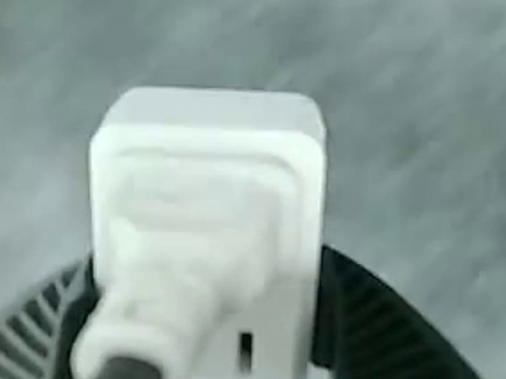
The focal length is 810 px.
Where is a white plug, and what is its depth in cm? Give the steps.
Position in the image: (207, 178)
Edges: (94, 265), (314, 284)
Apparent span = √((314 - 94)² + (284 - 265)²) = 221 px
True span ≈ 3.1 cm
Distance = focal length × true span / apparent span = 810 × 3.1 / 221 = 11.4 cm
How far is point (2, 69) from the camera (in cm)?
17.1
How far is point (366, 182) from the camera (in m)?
0.171
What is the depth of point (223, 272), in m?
0.104
